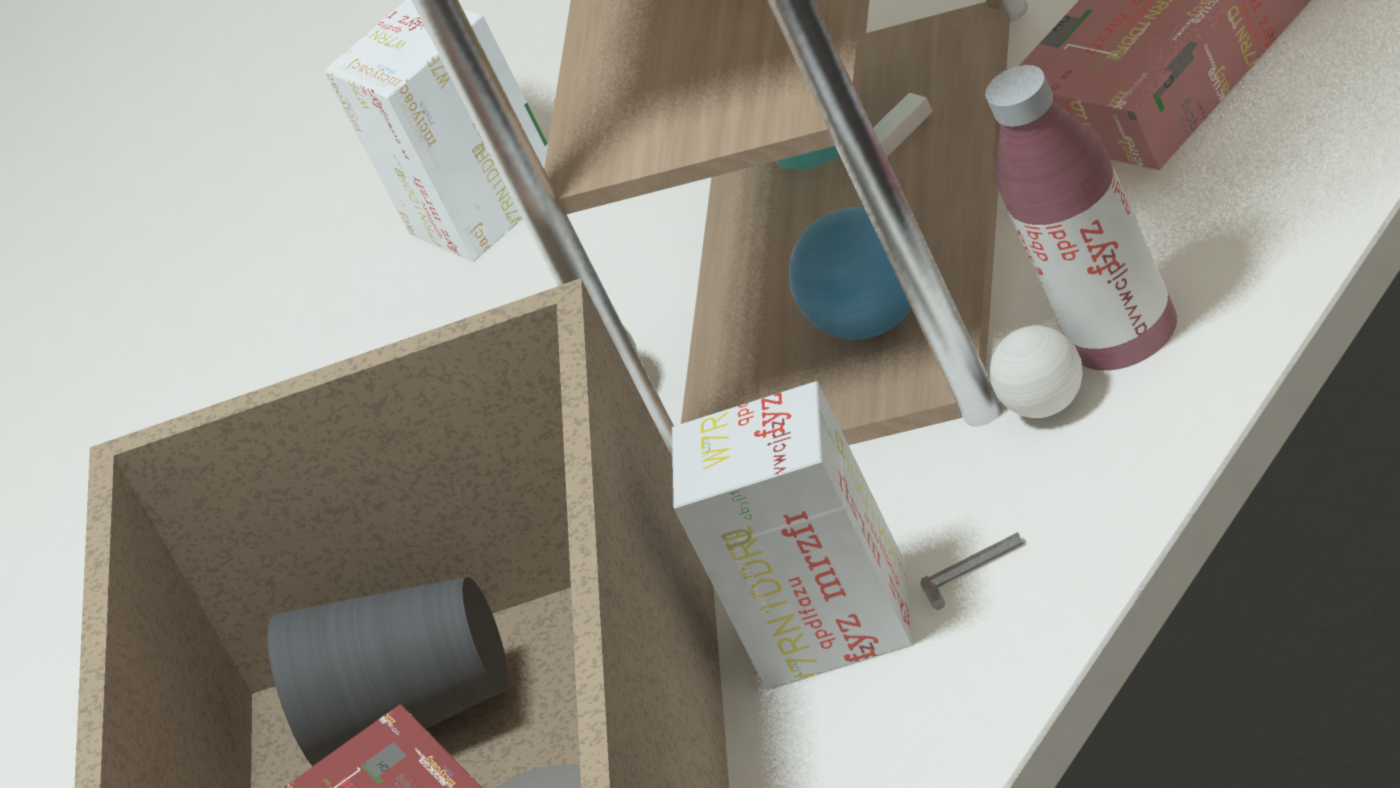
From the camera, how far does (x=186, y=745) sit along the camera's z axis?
303.1 centimetres

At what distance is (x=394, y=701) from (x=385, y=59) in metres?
0.444

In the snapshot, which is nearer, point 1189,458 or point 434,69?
point 1189,458

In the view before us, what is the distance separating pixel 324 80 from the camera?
3576 mm

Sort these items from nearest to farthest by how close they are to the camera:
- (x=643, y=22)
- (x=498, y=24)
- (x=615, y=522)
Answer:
(x=615, y=522) → (x=643, y=22) → (x=498, y=24)

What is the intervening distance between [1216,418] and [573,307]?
12.49 inches

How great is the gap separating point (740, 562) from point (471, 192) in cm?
46.1

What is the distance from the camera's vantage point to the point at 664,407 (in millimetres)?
3140

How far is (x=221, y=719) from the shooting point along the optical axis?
3103 millimetres

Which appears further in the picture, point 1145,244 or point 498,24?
point 498,24

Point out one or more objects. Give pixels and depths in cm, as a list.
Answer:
- ball (846, 277): 314.1 cm

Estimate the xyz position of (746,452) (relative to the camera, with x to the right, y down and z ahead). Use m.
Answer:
(0.022, 0.028, 2.964)

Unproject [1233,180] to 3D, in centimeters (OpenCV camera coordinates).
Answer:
(27.0, -10.8, 318.8)

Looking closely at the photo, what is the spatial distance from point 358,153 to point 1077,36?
0.460 metres

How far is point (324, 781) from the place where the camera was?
9.763ft

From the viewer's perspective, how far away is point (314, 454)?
3.078 metres

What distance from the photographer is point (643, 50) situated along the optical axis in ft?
10.251

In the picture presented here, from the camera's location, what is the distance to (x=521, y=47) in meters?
3.525
